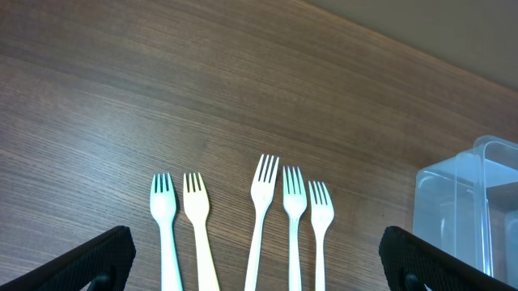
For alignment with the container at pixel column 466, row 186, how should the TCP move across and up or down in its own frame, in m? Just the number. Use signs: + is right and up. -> (0.218, -0.085)
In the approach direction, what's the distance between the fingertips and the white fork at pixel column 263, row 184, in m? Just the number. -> 0.184
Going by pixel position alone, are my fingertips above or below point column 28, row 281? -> above
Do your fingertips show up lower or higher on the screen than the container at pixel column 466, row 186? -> lower
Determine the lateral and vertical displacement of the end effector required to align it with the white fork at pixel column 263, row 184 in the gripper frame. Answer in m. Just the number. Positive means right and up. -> (0.005, -0.102)
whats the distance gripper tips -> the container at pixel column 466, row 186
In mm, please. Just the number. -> 281
